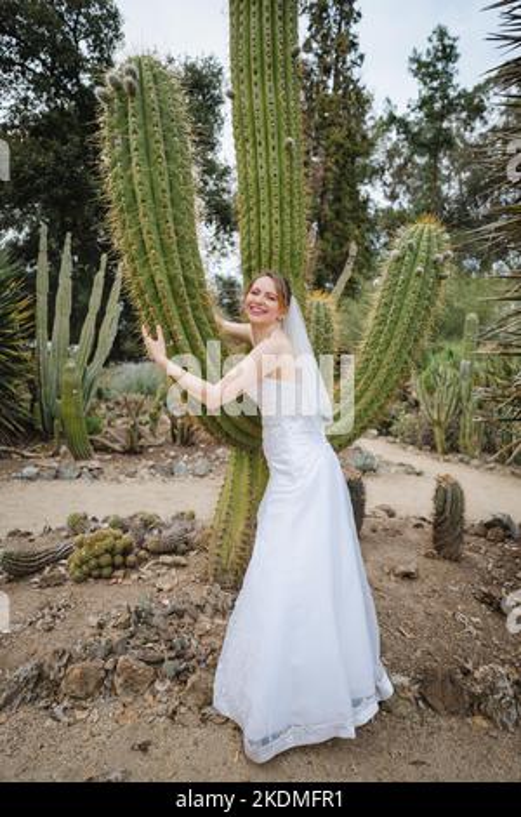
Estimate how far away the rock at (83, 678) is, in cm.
227.0
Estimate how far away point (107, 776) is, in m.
1.84
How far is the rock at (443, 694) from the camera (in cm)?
229.7
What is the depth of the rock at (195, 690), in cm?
224.2
